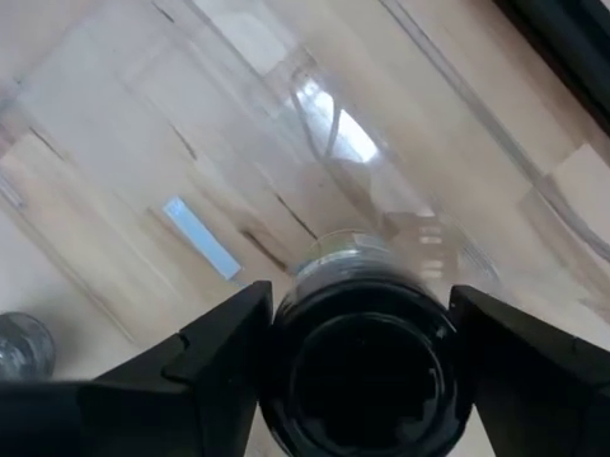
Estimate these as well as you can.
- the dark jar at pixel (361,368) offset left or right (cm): left: 0.3
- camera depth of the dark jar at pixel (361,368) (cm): 7.9
